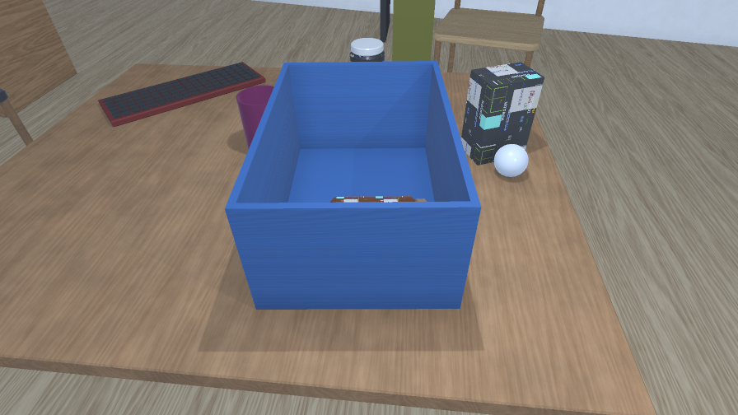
| spatial distance the ball located at (511, 160) to point (295, 332) | 44.5 centimetres |
| the ball located at (511, 160) vs the keyboard located at (179, 93) nearer | the ball |
| 3D distance between the box located at (499, 109) and the keyboard located at (179, 93) | 72.1 centimetres |
